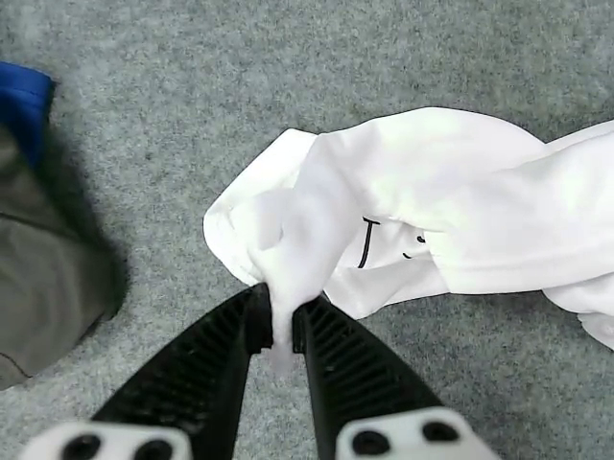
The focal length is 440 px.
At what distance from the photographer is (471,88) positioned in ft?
0.778

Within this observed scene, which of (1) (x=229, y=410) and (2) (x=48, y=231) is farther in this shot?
(2) (x=48, y=231)

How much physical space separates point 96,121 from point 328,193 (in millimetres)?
162

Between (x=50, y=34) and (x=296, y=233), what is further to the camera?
(x=50, y=34)

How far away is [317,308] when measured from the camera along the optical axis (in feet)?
0.409

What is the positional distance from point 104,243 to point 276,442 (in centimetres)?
14.6

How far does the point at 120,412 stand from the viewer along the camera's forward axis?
0.082 m

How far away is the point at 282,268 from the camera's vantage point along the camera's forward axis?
140 mm

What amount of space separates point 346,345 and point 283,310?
3.0cm

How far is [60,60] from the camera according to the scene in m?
0.255

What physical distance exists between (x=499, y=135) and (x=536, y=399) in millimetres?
139

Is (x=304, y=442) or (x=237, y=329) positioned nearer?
(x=237, y=329)

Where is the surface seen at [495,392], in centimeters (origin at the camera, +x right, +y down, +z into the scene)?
(10.6, 8.8, 23.1)

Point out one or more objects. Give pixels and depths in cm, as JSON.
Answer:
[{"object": "white shirt", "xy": [461, 212], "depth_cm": 18.3}]

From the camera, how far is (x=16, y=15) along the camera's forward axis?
0.842 feet

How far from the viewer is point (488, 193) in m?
0.182

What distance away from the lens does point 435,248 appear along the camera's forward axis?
0.615ft

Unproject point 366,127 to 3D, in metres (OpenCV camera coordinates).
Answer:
(0.034, -0.047, 0.208)
